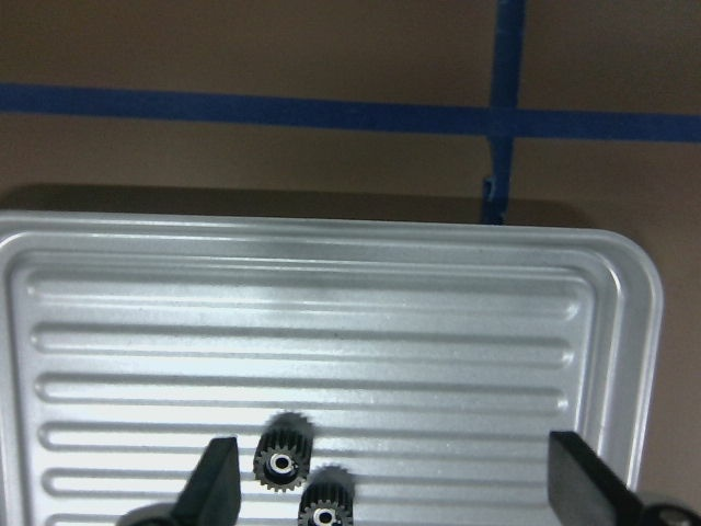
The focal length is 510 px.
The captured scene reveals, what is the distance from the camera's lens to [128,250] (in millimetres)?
186

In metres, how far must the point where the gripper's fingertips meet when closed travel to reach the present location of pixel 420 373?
0.043

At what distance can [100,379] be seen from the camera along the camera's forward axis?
0.195m

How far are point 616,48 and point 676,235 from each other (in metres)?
0.073

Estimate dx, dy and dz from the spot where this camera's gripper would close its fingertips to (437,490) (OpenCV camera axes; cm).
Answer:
(2.3, 3.4, 4.6)

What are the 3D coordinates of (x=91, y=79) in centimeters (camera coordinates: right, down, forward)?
(-9.3, -6.5, 18.0)

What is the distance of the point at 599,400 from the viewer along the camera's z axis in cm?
20.1

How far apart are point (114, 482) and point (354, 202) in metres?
0.146

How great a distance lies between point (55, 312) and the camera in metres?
0.190

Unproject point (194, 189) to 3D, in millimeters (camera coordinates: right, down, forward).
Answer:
(-58, -27, 186)

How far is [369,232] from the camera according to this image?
18.7 cm

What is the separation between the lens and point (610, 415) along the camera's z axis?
0.202 m

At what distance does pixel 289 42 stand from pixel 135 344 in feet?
0.410

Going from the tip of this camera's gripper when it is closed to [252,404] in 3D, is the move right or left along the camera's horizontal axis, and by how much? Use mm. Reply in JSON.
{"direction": "left", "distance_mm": 51}

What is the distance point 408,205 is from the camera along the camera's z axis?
0.189 metres

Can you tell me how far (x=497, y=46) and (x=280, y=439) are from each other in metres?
0.165

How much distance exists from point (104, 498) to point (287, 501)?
73mm

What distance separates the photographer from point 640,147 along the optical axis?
0.617 ft

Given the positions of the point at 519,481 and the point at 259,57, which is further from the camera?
the point at 519,481

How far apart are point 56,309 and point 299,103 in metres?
0.118

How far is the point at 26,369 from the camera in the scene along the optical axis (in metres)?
0.194

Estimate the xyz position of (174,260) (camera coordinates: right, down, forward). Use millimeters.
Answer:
(-66, -1, 188)

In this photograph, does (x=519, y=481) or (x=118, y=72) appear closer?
(x=118, y=72)

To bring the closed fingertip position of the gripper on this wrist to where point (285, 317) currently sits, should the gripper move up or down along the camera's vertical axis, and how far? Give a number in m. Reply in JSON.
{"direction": "up", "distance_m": 0.037}
